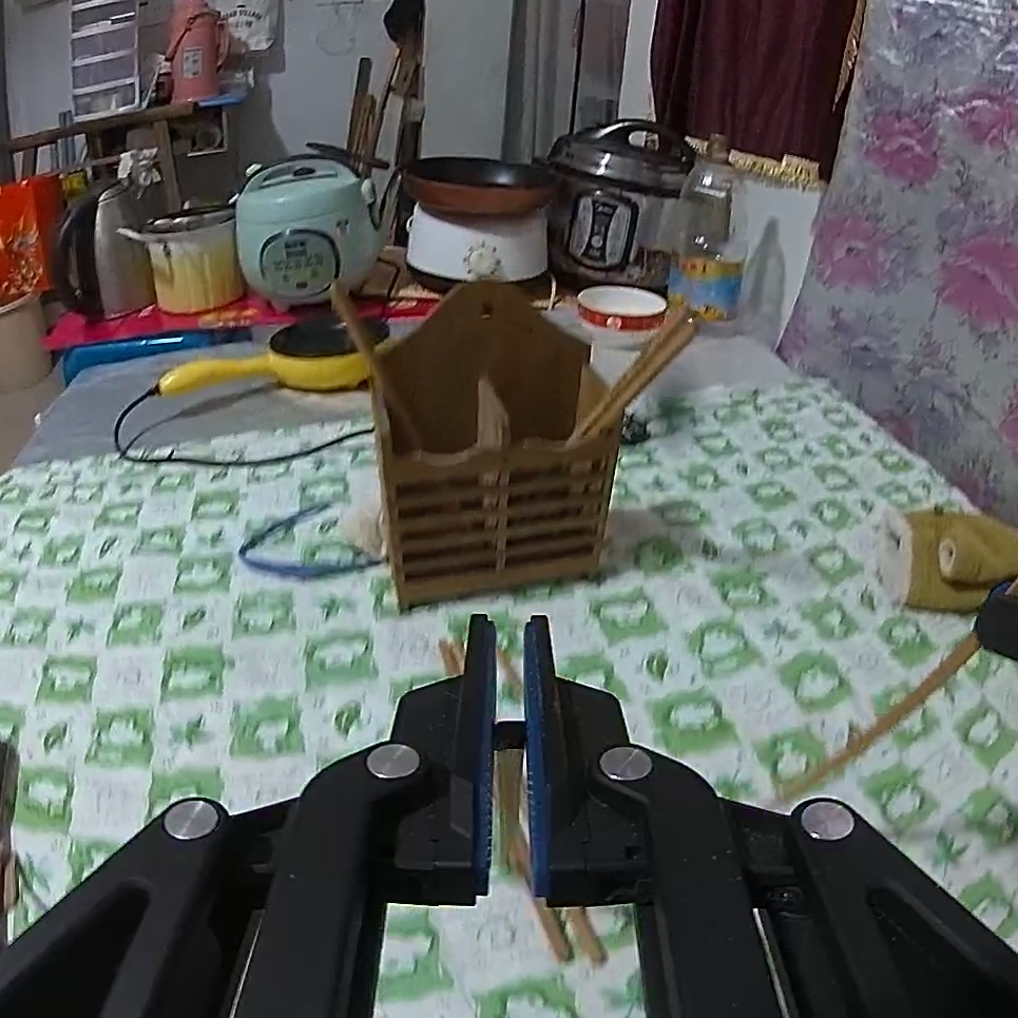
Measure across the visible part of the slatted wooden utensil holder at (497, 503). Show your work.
True size ~ 19.9 cm
Edges: (482, 283), (515, 586)
Apparent size = sqrt((515 - 482)**2 + (586 - 283)**2) = 305 px
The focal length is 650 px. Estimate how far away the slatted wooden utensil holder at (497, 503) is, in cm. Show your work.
Depth = focal length * true size / apparent size = 650 * 19.9 / 305 = 42.4 cm
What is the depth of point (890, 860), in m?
0.05
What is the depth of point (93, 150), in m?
1.59
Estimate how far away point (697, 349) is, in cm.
84.8
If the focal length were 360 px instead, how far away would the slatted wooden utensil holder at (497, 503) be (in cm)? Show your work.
Depth = focal length * true size / apparent size = 360 * 19.9 / 305 = 23.5 cm
